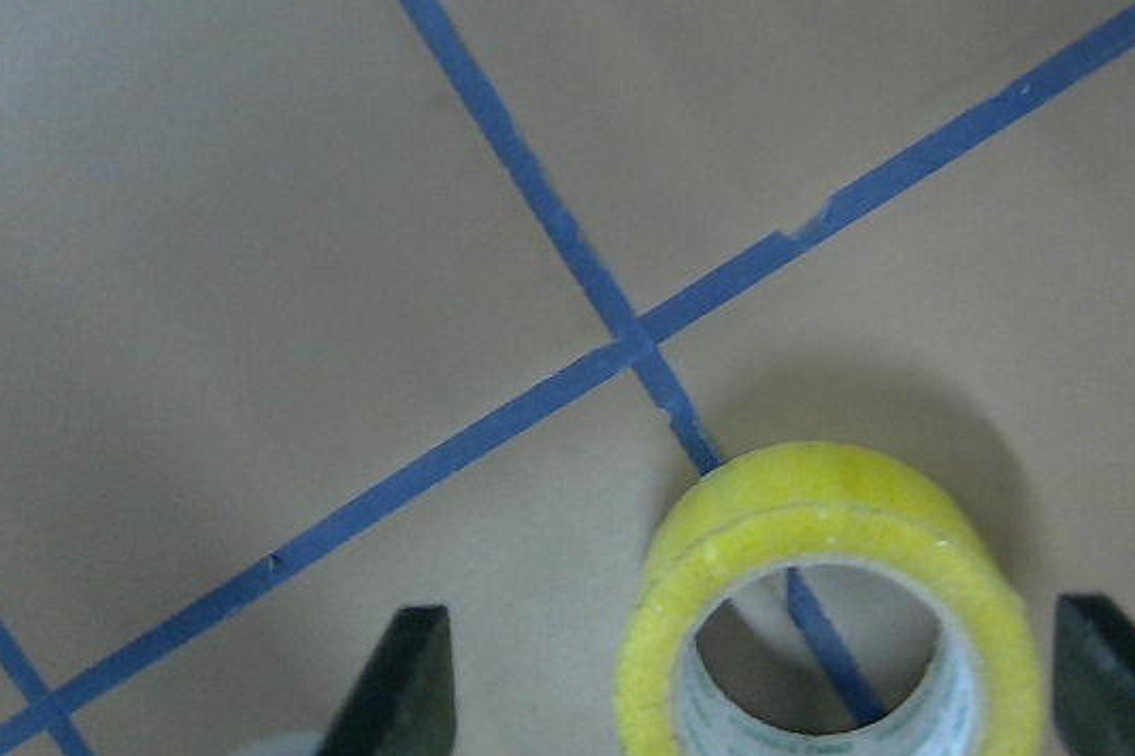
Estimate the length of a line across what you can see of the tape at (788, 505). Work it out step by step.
Actual size ≈ 10.0 cm
Edges: (635, 610), (1023, 610)
Apparent size = 1023 - 635 = 388 px
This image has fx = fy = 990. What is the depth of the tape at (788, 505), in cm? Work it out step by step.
Distance = focal length · actual size / apparent size = 990 · 10.0 / 388 = 25.5 cm
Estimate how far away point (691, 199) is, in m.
0.292
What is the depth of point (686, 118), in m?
0.289
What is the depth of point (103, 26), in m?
0.301
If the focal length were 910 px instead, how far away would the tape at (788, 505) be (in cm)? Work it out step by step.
Distance = focal length · actual size / apparent size = 910 · 10.0 / 388 = 23.5 cm
